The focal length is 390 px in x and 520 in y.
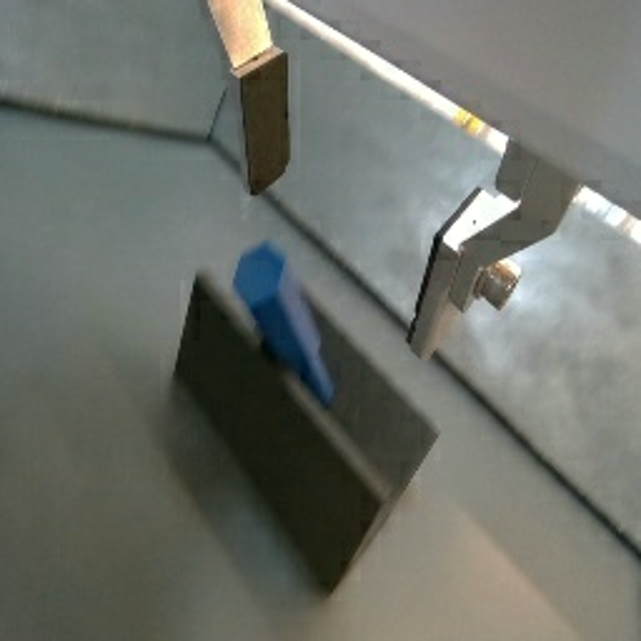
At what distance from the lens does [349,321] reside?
344 mm

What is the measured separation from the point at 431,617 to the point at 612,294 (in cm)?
30.6

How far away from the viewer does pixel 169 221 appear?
325 millimetres

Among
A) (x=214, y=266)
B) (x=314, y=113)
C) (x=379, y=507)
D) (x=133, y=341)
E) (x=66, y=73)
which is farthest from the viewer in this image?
(x=314, y=113)

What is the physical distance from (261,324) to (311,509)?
6.4 centimetres

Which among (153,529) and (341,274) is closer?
(153,529)

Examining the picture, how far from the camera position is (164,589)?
0.463 ft

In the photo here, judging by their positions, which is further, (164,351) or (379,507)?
(164,351)

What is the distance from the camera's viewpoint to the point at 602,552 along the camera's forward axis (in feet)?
0.907

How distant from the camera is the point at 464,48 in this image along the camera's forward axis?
0.211ft

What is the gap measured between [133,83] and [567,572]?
50.4 cm

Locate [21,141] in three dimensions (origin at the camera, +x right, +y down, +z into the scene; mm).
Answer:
(-232, -108, 308)

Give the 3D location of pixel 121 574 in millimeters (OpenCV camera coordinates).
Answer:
(-68, 67, 139)

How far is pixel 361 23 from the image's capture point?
75 millimetres

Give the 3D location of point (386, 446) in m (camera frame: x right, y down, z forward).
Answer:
(0.041, 0.052, 0.219)

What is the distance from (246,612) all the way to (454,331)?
282 millimetres

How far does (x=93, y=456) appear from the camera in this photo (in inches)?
6.43

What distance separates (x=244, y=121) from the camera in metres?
0.139

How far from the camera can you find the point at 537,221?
0.285 feet

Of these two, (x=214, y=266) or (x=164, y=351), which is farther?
(x=214, y=266)

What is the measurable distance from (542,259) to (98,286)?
38.2 cm

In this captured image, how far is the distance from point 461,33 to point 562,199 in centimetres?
3.7

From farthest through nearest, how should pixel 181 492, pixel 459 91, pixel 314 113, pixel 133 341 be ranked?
pixel 314 113
pixel 133 341
pixel 181 492
pixel 459 91
